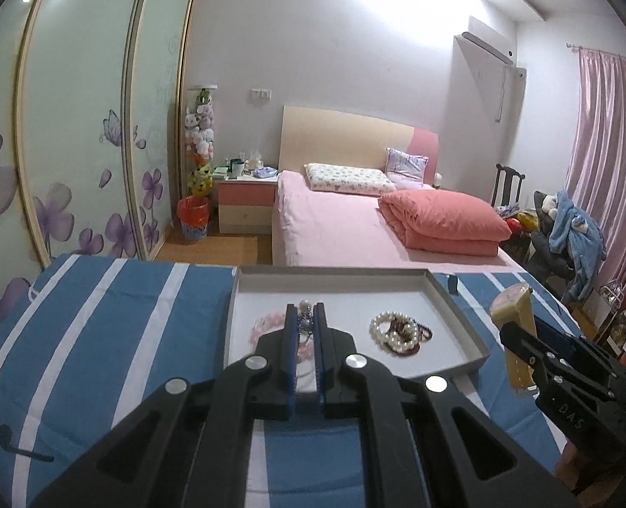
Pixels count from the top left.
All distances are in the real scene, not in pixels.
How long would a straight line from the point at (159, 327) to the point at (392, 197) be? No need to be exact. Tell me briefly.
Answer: The distance is about 142 cm.
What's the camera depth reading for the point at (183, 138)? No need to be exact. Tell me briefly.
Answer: Somewhere near 175 cm.
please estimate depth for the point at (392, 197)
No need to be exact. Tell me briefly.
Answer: Its depth is about 146 cm.
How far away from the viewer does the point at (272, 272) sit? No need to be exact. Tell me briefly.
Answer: Estimated at 39 cm.
